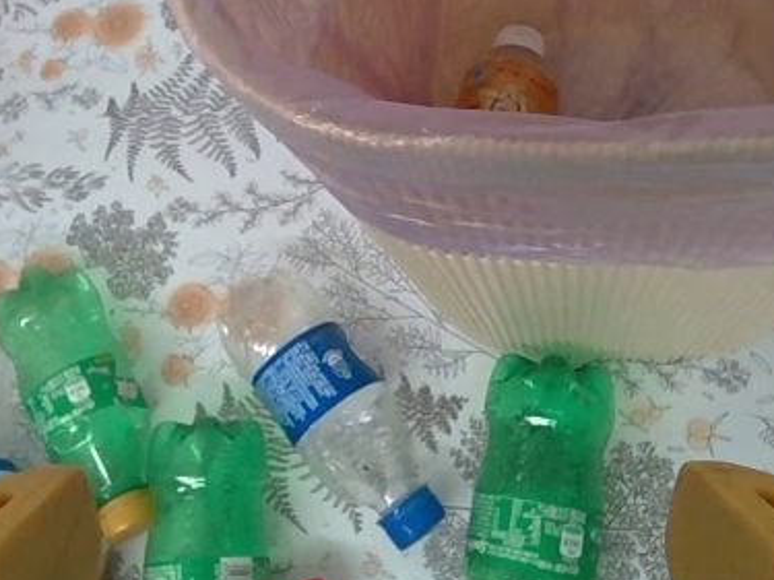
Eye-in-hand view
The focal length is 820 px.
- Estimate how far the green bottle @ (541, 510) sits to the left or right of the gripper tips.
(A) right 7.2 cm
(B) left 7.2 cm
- A
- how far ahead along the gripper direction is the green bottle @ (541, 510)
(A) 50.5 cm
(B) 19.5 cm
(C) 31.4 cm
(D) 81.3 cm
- B
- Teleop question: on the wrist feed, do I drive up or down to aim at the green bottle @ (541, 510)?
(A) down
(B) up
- A
